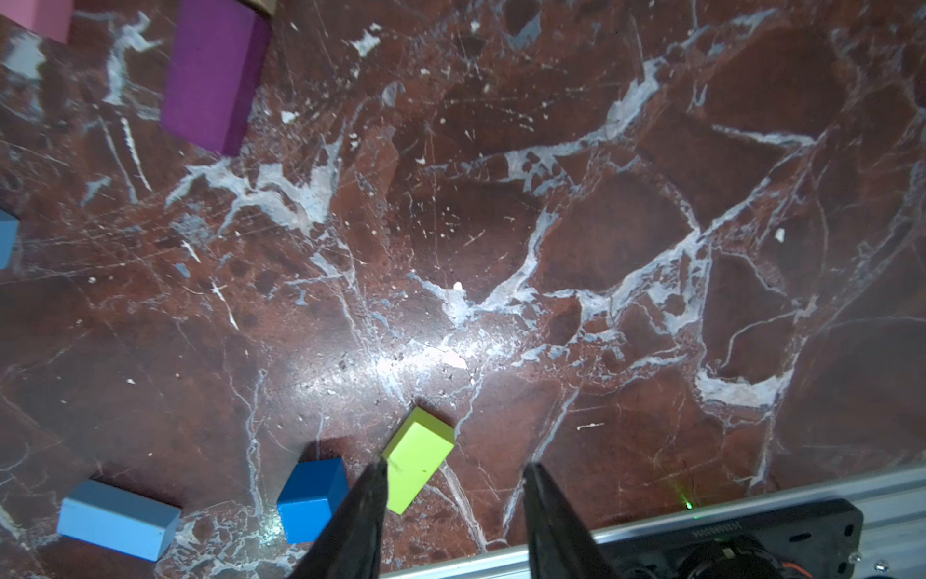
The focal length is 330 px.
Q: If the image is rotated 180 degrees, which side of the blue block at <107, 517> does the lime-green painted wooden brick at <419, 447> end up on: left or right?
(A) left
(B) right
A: A
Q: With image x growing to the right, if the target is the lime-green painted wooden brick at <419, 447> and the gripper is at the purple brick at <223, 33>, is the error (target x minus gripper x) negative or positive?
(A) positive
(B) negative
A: A
